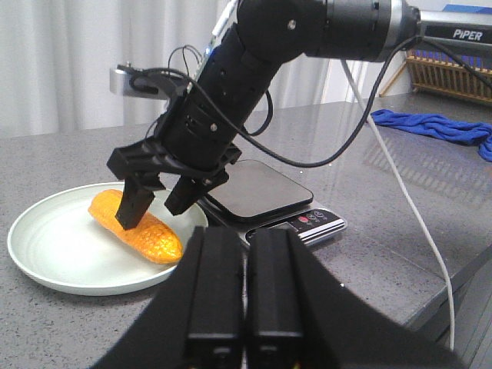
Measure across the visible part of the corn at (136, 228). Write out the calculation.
Real span ≈ 4.0 cm
Opposite edges: (126, 243), (148, 212)
Apparent span = √((148 - 126)² + (243 - 212)²) = 38 px
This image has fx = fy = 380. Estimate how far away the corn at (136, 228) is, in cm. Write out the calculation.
Distance = focal length × real span / apparent span = 380 × 4.0 / 38 = 40.0 cm
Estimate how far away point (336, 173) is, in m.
0.66
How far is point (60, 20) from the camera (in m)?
0.67
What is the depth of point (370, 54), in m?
0.33
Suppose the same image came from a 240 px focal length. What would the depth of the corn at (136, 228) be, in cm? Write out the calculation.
Distance = focal length × real span / apparent span = 240 × 4.0 / 38 = 25.3 cm
